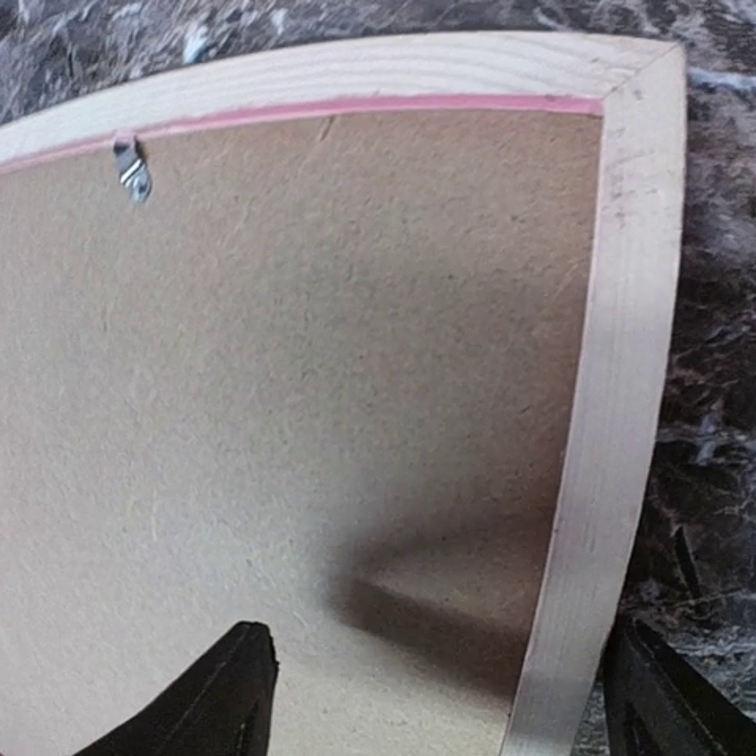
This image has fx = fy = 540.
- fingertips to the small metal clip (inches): 5.3
